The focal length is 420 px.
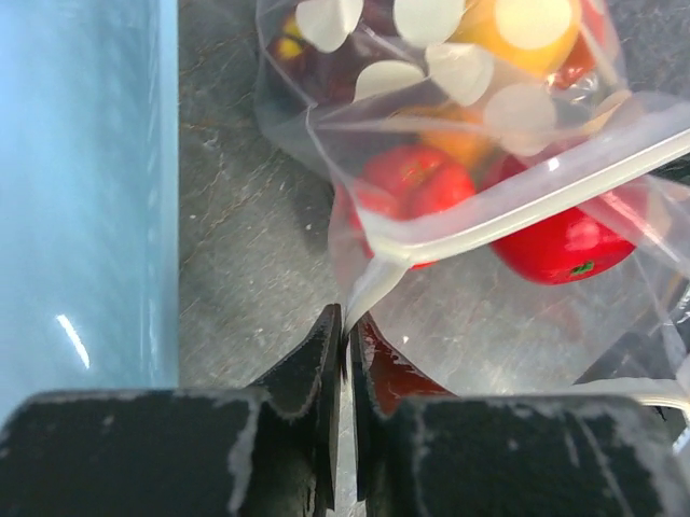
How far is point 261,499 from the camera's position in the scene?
0.105 feet

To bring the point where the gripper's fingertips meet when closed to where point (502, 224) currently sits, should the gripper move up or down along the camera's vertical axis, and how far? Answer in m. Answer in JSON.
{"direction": "up", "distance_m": 0.027}

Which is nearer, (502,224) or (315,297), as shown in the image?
(502,224)

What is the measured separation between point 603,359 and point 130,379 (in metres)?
0.360

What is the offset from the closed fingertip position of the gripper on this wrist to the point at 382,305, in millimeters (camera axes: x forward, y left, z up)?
(114, -21, -10)

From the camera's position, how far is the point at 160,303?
0.209 metres

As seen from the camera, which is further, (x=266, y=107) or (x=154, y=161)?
(x=266, y=107)

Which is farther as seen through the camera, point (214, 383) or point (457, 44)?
point (214, 383)

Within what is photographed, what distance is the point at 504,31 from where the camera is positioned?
6.41 inches

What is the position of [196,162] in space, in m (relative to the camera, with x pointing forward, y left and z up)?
(0.215, 0.079, 0.049)

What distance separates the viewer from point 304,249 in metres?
0.241

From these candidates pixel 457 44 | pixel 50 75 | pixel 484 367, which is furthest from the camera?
pixel 484 367

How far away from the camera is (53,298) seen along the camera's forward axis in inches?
7.48

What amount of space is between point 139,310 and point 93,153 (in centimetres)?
7.7

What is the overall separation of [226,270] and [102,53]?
0.118 m

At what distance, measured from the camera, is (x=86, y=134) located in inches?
7.62

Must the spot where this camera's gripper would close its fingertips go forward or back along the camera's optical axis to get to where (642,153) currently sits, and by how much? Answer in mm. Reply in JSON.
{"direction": "back", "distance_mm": 49}

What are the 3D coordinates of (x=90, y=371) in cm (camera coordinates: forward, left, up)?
(19.7, 12.4, -5.4)

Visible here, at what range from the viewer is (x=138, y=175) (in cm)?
20.4

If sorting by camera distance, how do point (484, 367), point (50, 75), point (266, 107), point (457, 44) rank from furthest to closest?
point (484, 367), point (266, 107), point (50, 75), point (457, 44)

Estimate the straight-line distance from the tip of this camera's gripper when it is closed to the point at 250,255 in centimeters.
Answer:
9.7

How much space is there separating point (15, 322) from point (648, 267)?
464 millimetres

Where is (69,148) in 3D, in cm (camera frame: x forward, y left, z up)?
(19.1, 12.9, 5.0)

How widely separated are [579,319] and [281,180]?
0.876 feet

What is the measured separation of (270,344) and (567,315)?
0.242 meters

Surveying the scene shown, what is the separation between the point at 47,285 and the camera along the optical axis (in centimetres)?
18.9

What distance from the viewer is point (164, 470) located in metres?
0.031
